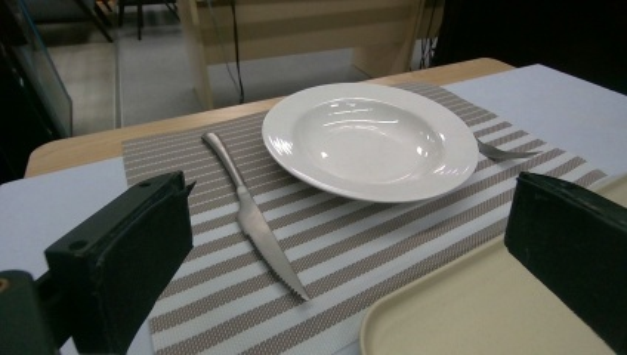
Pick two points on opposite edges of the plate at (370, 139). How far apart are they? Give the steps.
Actual size ~ 20.7 cm
Edge pixels: (262, 124), (478, 160)
Size in pixels = sqrt((478 - 262)**2 + (160 - 124)**2) = 219 px
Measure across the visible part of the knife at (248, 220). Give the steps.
Actual size ~ 2.2 cm
Edge pixels: (239, 226), (262, 213)
Size in pixels = sqrt((262 - 239)**2 + (226 - 213)**2) = 26 px
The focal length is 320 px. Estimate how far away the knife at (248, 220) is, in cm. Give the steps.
Distance = focal length * actual size / size in pixels = 320 * 2.2 / 26 = 27.1 cm
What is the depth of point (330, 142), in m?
0.353
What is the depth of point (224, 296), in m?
0.218
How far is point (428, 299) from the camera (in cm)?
21.9
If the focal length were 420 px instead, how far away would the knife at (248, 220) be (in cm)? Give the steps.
Distance = focal length * actual size / size in pixels = 420 * 2.2 / 26 = 35.5 cm
